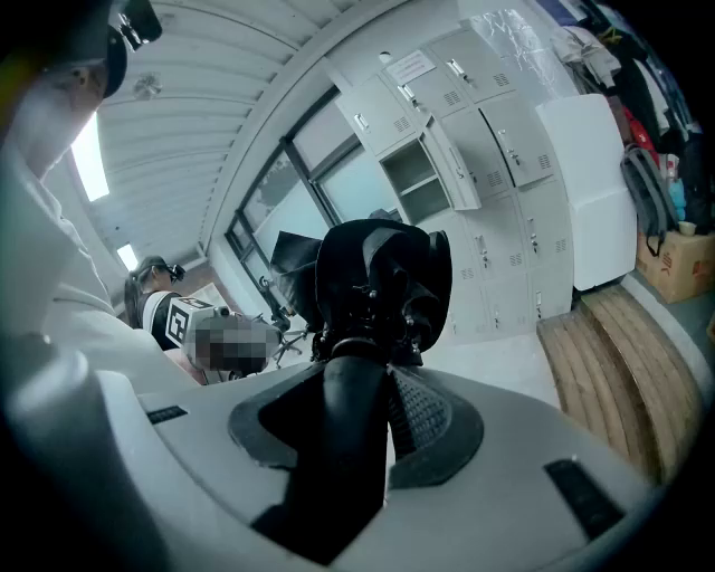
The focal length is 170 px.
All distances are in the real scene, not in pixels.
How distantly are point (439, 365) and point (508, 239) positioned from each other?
99.1 centimetres

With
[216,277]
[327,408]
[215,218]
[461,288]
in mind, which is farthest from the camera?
[216,277]

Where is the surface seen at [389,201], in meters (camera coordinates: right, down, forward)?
(0.311, -0.829, 1.590)

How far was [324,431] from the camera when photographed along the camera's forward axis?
70mm

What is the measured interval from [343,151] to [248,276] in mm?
3103

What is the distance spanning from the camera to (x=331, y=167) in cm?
161.6

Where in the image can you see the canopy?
(375, 278)

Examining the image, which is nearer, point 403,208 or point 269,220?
point 403,208

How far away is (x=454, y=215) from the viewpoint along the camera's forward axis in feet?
2.593

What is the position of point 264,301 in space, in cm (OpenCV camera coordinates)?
(-205.2, 38.1, 337.7)

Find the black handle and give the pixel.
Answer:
[352,447]

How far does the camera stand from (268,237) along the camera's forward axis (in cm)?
256.3

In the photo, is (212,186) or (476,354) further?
(212,186)

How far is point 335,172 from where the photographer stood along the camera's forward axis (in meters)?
1.643

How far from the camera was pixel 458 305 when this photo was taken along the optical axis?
102.1cm

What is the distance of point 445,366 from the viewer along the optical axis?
1116 millimetres

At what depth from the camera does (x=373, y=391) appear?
0.296 feet

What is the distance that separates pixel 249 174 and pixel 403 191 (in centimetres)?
232.5

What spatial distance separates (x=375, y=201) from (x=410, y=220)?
0.873 m
